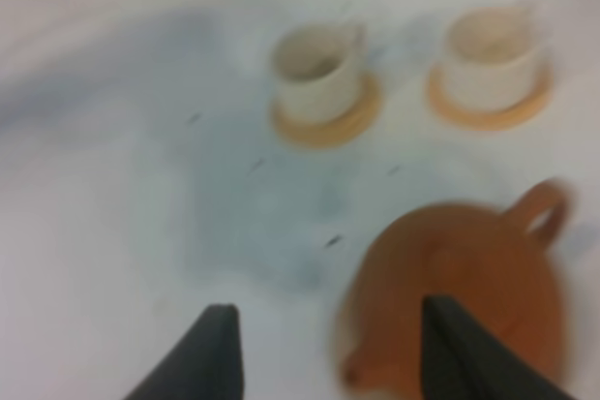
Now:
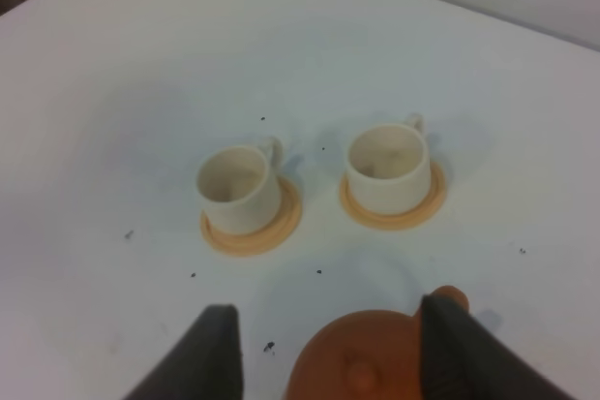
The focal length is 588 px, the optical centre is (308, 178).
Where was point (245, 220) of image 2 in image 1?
[318, 107]
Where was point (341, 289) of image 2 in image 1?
[419, 188]
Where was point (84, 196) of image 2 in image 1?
[151, 75]
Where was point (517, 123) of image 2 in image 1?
out of view
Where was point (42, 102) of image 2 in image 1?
out of view
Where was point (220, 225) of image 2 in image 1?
[291, 111]
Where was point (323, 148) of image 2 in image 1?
[411, 39]
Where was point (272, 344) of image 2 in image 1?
[338, 238]
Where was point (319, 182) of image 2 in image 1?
[403, 75]
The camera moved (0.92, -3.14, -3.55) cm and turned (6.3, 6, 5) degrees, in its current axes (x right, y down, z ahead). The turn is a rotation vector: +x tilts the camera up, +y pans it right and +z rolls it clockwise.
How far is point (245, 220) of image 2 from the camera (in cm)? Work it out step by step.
In image 1: (318, 107)
Lens distortion: small
Corrected for the turn = (318, 107) rotated by (-6.3, -6, -5) degrees = (253, 174)
Parallax in y = 174 - 220 = -46 px
Pixels from centre = 174 - 178 = -4 px
Depth = (focal length * move down - pixels from centre * move ahead) / parallax = (588 * (-3.14) - (-4) * (-3.55)) / (-46) = (-1846.32 - 14.2) / (-46) = -1860.52 / (-46) = 40.4 cm
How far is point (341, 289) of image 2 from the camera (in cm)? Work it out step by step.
In image 1: (419, 188)
Lens distortion: small
Corrected for the turn = (419, 188) rotated by (-6.3, -6, -5) degrees = (360, 245)
Parallax in y = 245 - 289 = -44 px
Pixels from centre = 245 - 178 = 67 px
Depth = (focal length * move down - pixels from centre * move ahead) / parallax = (588 * (-3.14) - 67 * (-3.55)) / (-44) = (-1846.32 - (-237.85)) / (-44) = -1608.47 / (-44) = 36.6 cm
